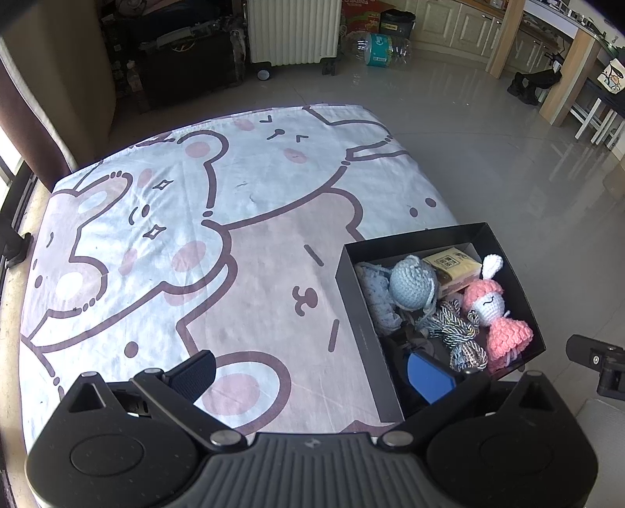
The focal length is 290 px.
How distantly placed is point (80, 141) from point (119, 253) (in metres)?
0.460

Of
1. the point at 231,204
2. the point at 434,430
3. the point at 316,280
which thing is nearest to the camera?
the point at 434,430

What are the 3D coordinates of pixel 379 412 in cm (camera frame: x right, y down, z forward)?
(7.0, 13.1, 27.6)

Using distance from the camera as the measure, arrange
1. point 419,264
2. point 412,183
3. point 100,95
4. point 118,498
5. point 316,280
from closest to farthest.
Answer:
point 118,498 → point 419,264 → point 316,280 → point 412,183 → point 100,95

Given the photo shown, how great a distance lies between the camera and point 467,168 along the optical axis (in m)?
0.736

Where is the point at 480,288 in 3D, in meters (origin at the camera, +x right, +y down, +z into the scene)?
(0.196, 0.003, 0.297)

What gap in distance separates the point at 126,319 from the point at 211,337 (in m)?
0.120

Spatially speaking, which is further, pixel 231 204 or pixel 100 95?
pixel 100 95

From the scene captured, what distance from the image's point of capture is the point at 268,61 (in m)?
0.876

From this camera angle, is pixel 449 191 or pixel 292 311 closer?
pixel 292 311

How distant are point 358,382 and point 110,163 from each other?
1.898ft

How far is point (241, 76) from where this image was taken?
0.876 meters

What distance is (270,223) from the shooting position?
37.8 centimetres

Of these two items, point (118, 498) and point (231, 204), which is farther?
point (231, 204)

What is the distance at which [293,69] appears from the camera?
989mm

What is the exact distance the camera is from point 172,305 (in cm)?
32.0

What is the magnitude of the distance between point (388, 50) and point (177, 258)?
1.284 m

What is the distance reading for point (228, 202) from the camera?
39.4 cm

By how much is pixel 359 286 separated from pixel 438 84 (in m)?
1.351

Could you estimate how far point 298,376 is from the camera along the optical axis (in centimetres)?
29.3

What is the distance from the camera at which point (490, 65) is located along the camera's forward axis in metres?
1.273

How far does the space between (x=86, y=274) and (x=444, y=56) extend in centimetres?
214.1

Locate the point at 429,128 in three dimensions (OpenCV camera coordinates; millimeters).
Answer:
(399, -529, 821)
